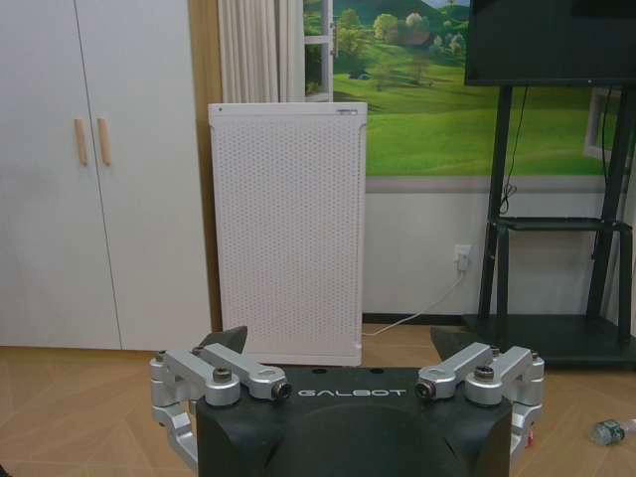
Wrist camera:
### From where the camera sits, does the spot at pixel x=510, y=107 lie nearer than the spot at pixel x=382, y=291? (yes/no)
yes

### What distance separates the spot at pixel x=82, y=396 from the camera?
1.45 m

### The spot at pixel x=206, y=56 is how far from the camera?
1.49 m

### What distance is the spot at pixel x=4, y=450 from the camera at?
1.19 m

